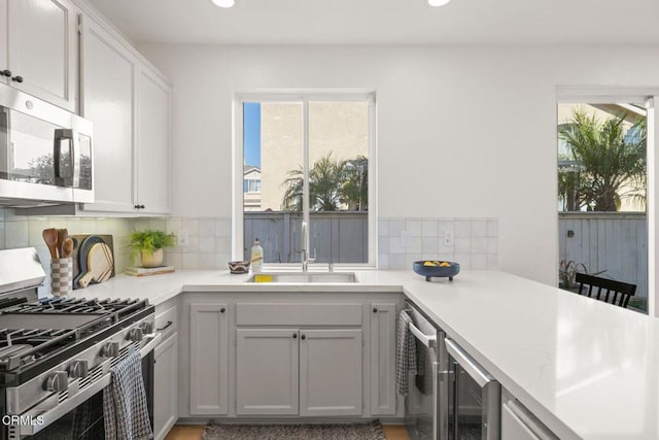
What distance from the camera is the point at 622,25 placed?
2.64m

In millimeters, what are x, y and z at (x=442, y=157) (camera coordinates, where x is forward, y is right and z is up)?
(2918, 801, 446)

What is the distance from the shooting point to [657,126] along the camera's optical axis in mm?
2943

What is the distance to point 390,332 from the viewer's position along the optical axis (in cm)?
234

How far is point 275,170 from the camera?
309 centimetres

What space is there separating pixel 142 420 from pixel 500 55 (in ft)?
10.1

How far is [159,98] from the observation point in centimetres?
271

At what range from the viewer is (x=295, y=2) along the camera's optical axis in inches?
93.0

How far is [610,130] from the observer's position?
3059mm

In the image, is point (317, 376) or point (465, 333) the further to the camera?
point (317, 376)

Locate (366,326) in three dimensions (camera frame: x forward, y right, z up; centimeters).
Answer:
(234, 21, -61)

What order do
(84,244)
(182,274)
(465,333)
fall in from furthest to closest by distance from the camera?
(182,274) > (84,244) > (465,333)

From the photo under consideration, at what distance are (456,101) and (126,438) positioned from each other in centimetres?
272

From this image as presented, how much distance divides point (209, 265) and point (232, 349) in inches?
31.1

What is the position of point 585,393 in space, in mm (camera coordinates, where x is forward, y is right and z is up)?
(876, 546, -369)

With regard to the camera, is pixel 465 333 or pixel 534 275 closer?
pixel 465 333

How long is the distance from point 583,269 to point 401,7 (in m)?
2.29

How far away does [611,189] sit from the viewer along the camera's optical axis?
10.0 ft

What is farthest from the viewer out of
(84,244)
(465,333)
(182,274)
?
(182,274)

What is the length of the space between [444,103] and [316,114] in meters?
0.93

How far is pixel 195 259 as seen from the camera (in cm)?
292

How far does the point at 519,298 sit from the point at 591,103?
6.50ft

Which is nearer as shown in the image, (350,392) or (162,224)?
(350,392)
